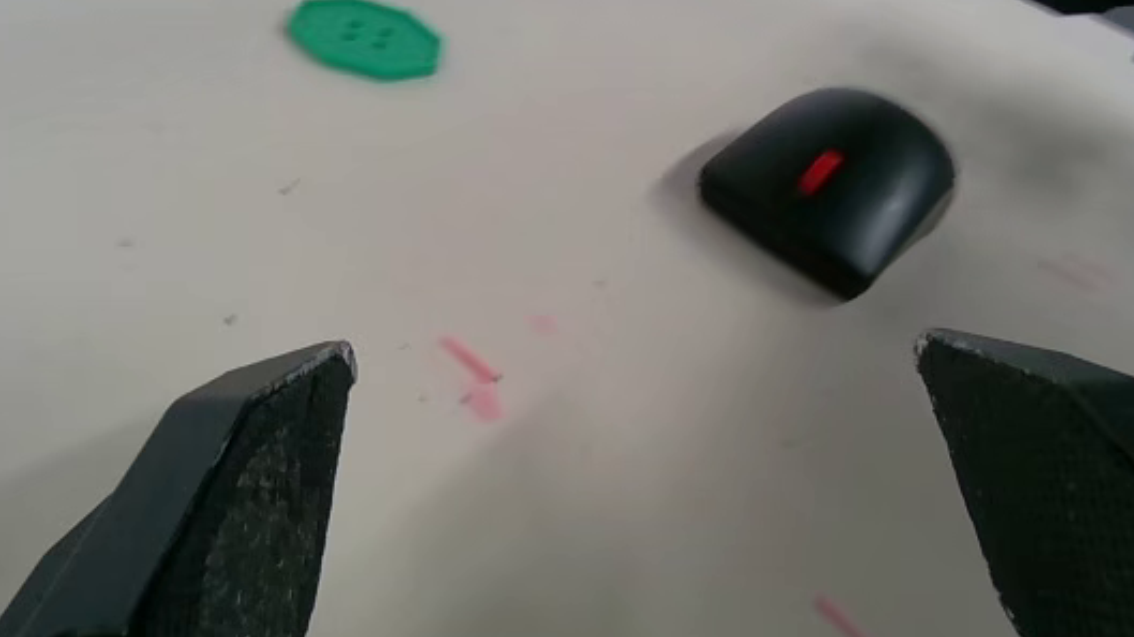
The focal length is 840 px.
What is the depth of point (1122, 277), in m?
0.30
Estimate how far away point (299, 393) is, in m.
0.08
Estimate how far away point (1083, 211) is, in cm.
33.9
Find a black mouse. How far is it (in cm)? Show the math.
Pixel: (841, 179)
Edges: (759, 123), (917, 237)
Span in pixels = √((917 − 759)² + (237 − 123)²) = 195 px
Physical span ≈ 5.8 cm
Depth = focal length × physical span ÷ span in pixels = 840 × 5.8 ÷ 195 = 25.0 cm
